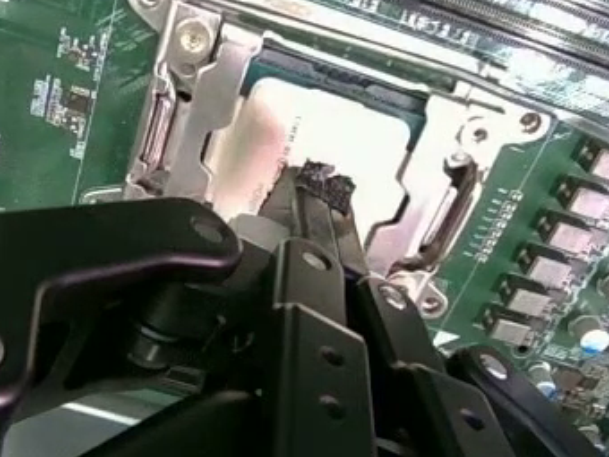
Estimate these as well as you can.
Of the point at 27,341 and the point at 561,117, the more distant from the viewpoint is the point at 561,117.
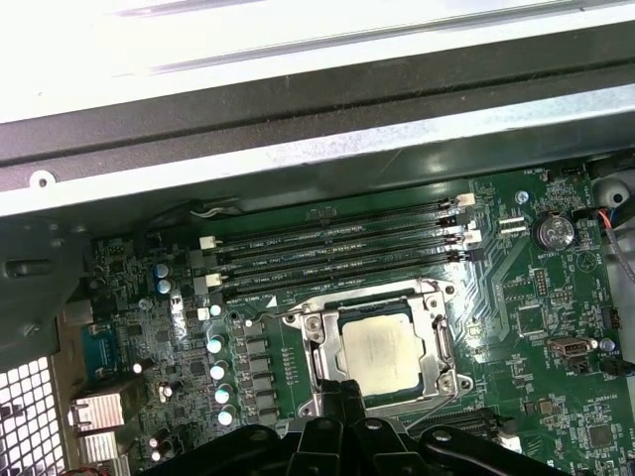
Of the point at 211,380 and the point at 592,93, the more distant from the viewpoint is the point at 211,380.
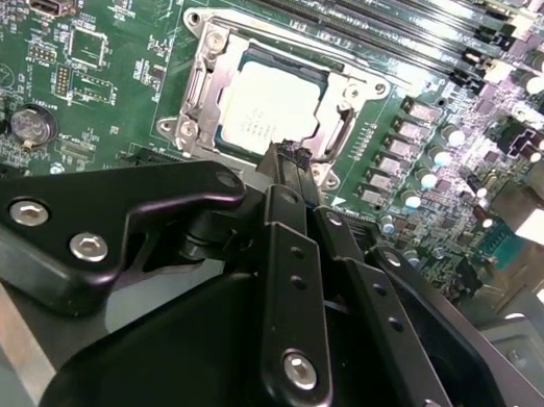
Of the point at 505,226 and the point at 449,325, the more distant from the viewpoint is the point at 505,226.
